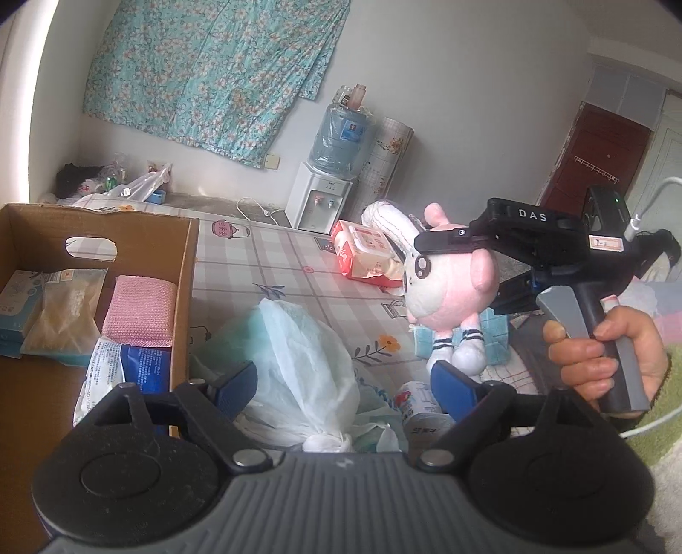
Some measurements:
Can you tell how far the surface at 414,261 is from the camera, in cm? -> Looks like 28.2 cm.
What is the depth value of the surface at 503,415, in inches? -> Its depth is about 3.0 in.
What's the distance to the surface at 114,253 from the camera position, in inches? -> Its depth is about 12.5 in.
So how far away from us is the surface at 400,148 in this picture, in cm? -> Looks like 181.9 cm.
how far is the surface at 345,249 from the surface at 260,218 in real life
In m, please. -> The distance is about 1.355 m.
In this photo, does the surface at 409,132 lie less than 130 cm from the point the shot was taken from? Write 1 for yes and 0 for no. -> 0
